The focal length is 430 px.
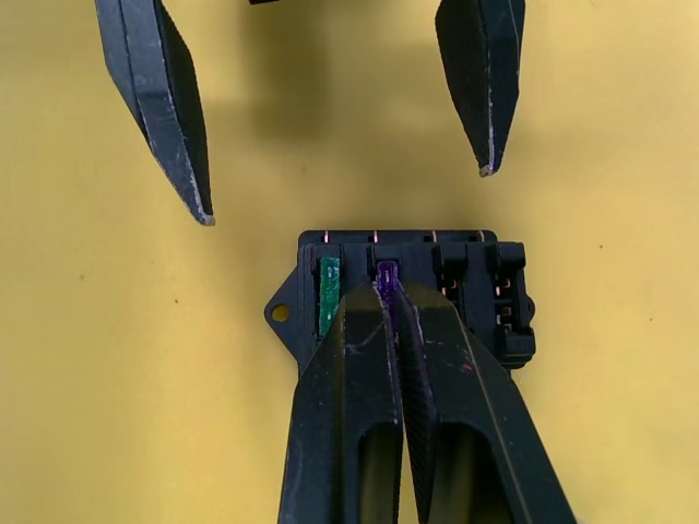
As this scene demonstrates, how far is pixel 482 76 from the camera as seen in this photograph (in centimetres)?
10.6

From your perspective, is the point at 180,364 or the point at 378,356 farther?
the point at 180,364

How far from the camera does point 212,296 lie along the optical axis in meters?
0.134

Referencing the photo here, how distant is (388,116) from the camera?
15.1cm

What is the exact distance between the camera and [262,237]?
0.139m

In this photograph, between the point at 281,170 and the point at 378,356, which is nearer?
the point at 378,356

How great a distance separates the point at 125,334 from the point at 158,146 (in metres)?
0.063

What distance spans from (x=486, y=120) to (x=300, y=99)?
7.0 cm

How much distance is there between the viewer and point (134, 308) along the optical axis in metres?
0.130

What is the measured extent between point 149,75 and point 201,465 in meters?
0.105

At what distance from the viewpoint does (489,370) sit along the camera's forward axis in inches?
2.61

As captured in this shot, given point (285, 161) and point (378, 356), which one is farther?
point (285, 161)

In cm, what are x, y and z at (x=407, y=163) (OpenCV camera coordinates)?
(1.9, -3.4, 14.9)

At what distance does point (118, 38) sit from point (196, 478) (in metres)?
0.116

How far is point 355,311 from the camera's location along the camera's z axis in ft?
0.255

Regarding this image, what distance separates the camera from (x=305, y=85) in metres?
0.150

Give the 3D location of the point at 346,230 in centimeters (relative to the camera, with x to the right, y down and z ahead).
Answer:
(-0.2, -0.9, 13.1)

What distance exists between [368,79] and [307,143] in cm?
3.3

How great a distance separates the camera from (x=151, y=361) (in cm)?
12.7

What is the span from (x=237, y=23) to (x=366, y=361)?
0.453ft

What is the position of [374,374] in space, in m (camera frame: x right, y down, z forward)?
(0.003, 0.017, 0.064)
